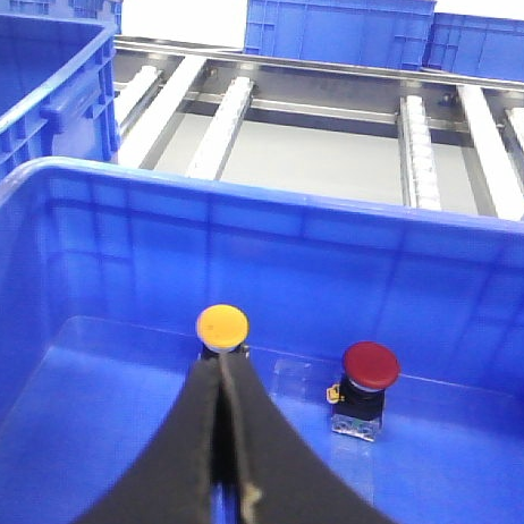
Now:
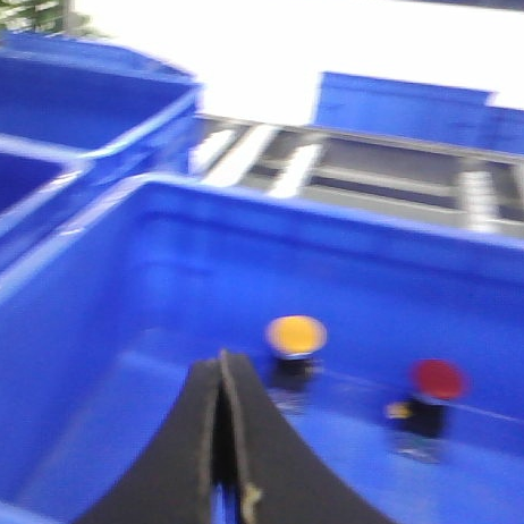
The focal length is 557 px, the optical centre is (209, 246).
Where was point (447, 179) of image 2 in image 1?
[389, 105]
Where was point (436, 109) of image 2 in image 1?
[376, 22]
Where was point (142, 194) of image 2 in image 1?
[37, 182]
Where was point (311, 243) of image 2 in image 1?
[233, 226]
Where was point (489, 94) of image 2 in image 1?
[433, 4]
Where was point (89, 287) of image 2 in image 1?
out of view
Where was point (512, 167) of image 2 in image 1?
[455, 87]
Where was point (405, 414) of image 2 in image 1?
[343, 398]
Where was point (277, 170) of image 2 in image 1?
[211, 105]
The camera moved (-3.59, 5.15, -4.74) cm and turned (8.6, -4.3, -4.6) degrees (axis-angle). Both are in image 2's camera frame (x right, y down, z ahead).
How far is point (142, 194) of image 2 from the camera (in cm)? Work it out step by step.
Same point in image 1: (37, 182)
Lens distortion: small
With the camera's turn undone = (37, 182) rotated by (-8.6, 4.3, 4.6) degrees = (85, 255)
Parallax in y = 255 - 194 = 61 px
Pixels from centre = 255 - 246 = 9 px
Depth = (focal length * move down - pixels from centre * move ahead) / parallax = (557 * 5.15 - 9 * (-4.74)) / 61 = (2868.55 - (-42.66)) / 61 = 2911.21 / 61 = 47.7 cm
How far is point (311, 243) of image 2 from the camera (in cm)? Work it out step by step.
Same point in image 1: (233, 226)
Lens distortion: small
With the camera's turn undone = (233, 226) rotated by (-8.6, 4.3, 4.6) degrees = (274, 314)
Parallax in y = 314 - 243 = 71 px
Pixels from centre = 314 - 246 = 68 px
Depth = (focal length * move down - pixels from centre * move ahead) / parallax = (557 * 5.15 - 68 * (-4.74)) / 71 = (2868.55 - (-322.32)) / 71 = 3190.87 / 71 = 44.9 cm
